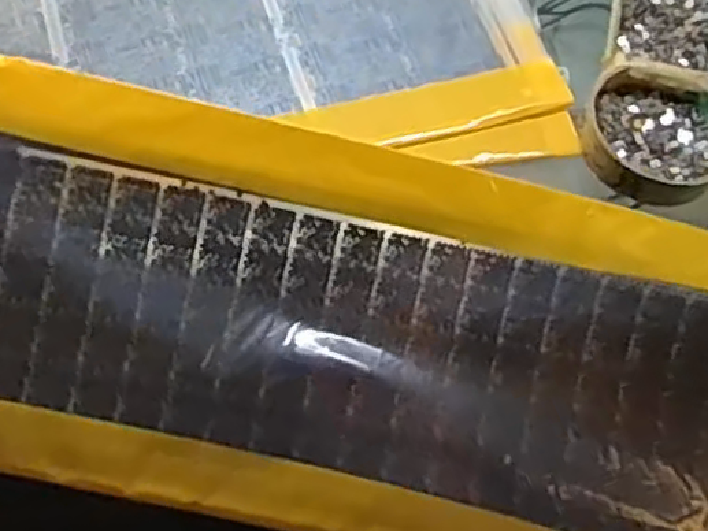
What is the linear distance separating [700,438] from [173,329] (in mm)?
215

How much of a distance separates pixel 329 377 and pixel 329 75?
218 mm

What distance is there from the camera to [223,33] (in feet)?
1.644

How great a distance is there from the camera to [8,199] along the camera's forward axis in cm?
32.5

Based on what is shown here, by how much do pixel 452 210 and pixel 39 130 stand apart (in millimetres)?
160

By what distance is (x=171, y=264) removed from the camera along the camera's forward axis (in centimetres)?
33.2

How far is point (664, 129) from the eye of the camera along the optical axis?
0.492 meters

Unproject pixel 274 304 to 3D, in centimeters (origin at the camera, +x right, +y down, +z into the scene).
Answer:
(-3.1, 1.5, 33.6)

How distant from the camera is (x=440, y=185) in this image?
0.338m

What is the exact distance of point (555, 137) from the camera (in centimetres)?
48.6

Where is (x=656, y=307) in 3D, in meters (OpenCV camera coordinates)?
(0.121, 0.017, 0.345)

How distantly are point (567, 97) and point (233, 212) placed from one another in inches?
9.74

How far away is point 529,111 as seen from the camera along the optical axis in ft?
1.616

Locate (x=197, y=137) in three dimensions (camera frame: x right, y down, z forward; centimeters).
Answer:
(-5.9, -4.9, 32.7)

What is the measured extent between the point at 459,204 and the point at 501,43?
0.700 ft

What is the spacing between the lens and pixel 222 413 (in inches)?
13.22

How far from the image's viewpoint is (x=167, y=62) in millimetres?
486

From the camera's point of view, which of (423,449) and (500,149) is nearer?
(423,449)

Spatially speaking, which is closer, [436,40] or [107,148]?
[107,148]

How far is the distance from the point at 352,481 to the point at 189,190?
0.130m

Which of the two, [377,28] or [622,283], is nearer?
[622,283]
